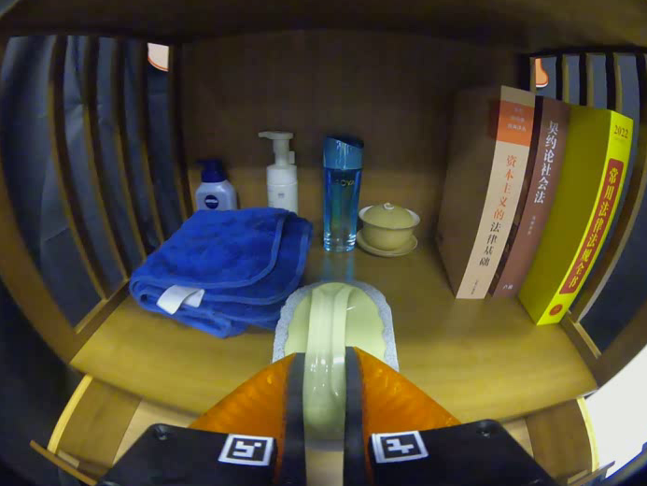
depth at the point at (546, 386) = 201 millimeters
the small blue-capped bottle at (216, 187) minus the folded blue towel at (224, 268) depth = 138 millimeters
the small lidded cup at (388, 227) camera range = 390 millimeters
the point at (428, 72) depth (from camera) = 354 millimeters
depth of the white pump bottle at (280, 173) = 412 millimeters
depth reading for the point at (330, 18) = 292 millimeters
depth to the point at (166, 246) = 322 millimeters
